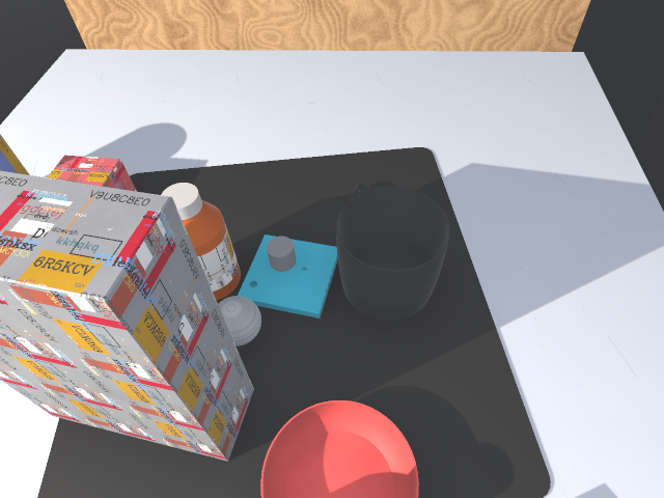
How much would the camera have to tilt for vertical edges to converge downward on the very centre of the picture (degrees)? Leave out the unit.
39
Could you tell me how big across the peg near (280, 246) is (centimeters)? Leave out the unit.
2.6
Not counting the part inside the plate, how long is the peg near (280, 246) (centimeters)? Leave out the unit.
2.3
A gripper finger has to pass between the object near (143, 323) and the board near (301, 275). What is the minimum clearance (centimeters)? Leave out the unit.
7.7
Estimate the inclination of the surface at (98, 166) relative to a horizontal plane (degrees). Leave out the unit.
0
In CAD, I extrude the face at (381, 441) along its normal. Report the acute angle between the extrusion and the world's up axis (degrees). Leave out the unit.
45
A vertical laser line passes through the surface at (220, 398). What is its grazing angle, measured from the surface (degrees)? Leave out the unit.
0
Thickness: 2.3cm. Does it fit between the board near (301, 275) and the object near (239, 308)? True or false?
False
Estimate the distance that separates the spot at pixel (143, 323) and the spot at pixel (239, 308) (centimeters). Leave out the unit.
18.0
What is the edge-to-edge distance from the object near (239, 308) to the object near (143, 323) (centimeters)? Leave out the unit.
2.6
